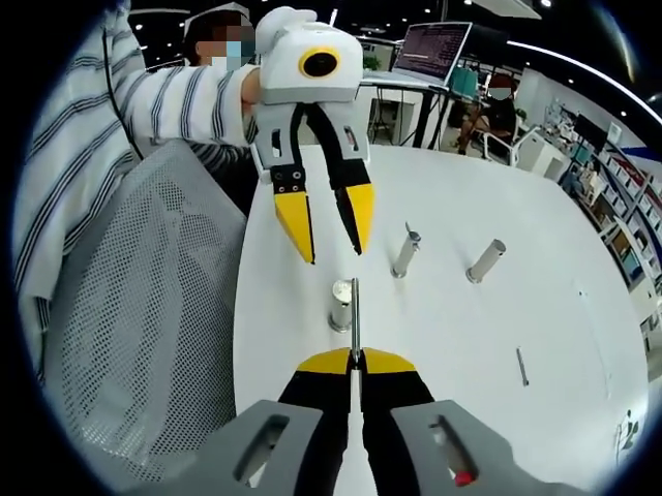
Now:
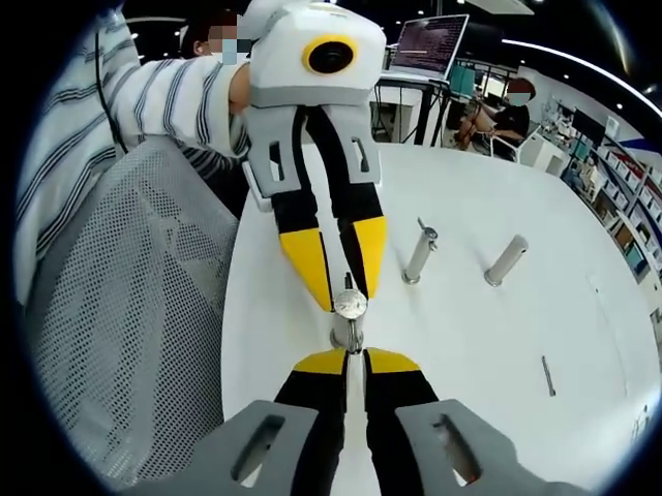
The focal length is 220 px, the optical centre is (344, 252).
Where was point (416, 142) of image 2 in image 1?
[414, 144]
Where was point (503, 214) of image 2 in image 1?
[490, 217]
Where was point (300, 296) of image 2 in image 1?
[303, 286]
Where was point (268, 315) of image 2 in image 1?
[275, 303]
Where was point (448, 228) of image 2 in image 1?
[436, 230]
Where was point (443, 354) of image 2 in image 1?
[424, 340]
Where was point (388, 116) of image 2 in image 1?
[390, 113]
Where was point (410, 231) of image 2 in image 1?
[400, 232]
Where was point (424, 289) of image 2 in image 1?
[409, 285]
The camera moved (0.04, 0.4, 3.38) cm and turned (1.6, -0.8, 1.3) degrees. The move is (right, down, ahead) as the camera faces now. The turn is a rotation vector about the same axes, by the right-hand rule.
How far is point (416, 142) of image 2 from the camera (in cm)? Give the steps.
In image 1: (414, 144)
Lens distortion: too large to triangulate
Estimated depth ≈ 73.4 cm
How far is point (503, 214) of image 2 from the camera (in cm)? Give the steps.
In image 1: (490, 217)
Lens distortion: too large to triangulate
Estimated depth ≈ 30.9 cm
